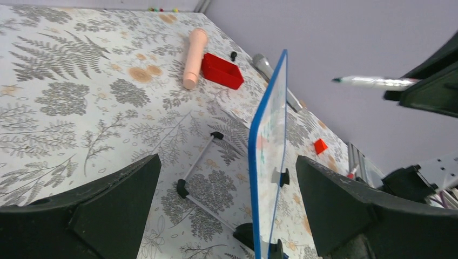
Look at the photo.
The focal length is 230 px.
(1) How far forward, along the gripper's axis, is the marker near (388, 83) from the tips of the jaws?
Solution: 2.6 in.
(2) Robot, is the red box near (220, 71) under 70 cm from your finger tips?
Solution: Yep.
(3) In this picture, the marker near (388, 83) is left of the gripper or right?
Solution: Right.
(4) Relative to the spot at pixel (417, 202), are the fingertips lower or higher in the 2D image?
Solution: Higher.
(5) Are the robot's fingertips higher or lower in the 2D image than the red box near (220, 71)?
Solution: Lower.
